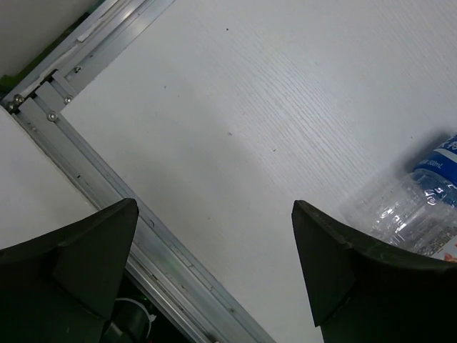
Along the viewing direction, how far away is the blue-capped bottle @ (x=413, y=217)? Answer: 34.0 cm
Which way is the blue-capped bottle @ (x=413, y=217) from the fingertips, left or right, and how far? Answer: Right by 23.7 cm
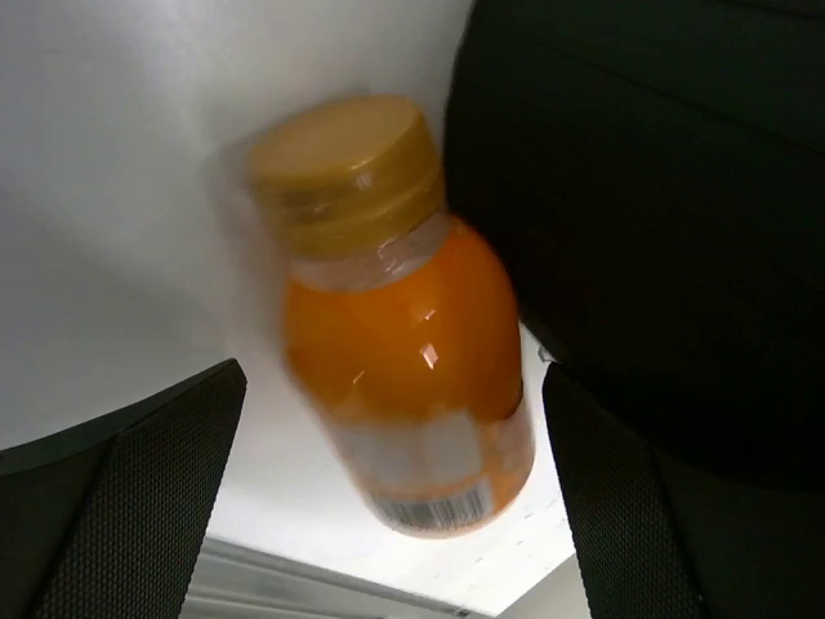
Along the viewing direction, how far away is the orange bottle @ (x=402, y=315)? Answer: 10.6 cm
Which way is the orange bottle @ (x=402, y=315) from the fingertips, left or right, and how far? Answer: Right by 0.4 cm
